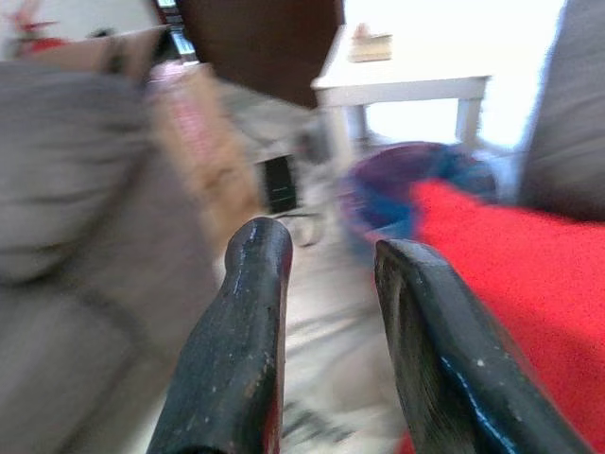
Need depth of point (392, 69) from the camera. A rough figure will do.
81 cm

distance from point (325, 330) to point (465, 17)? A rough figure will do.
80 cm

farther from camera: point (476, 205) than point (310, 224)?
no

From the camera's point of view, which is nearer: point (444, 269) or point (325, 330)?
point (444, 269)

Point (554, 318) is how far from the camera? A rough figure will do.
27 cm

